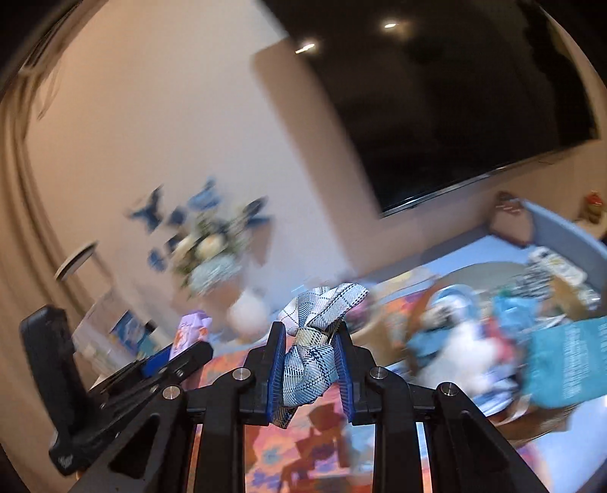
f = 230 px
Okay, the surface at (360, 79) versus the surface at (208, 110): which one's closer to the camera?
Looks like the surface at (360, 79).
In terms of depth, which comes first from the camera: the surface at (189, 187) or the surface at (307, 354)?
That's the surface at (307, 354).
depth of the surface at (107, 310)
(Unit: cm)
It's about 54.1cm away.
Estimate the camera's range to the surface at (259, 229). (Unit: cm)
50.8cm from the camera.
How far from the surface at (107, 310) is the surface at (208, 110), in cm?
It's about 65.6cm.
